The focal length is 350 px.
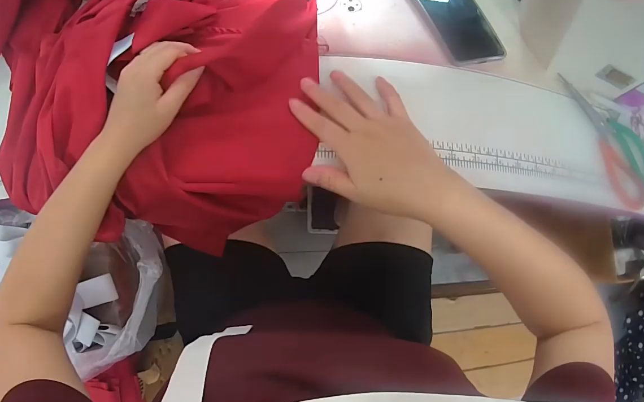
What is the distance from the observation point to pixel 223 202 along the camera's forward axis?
343 millimetres

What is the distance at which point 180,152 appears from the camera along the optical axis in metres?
0.305

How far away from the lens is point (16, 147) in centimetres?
28.5

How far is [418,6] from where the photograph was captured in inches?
13.09

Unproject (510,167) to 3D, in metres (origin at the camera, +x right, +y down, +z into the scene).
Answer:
(0.190, -0.041, 0.314)

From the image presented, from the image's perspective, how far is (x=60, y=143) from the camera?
0.277 meters

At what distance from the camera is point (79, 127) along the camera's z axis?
0.275 metres

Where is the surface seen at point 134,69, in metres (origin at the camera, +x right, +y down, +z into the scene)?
(-0.163, -0.127, 0.265)

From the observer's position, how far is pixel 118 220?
328 mm

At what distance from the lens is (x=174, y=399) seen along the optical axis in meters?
0.165

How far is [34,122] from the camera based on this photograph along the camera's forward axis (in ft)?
0.954

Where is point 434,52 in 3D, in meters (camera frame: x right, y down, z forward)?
(0.118, -0.160, 0.329)
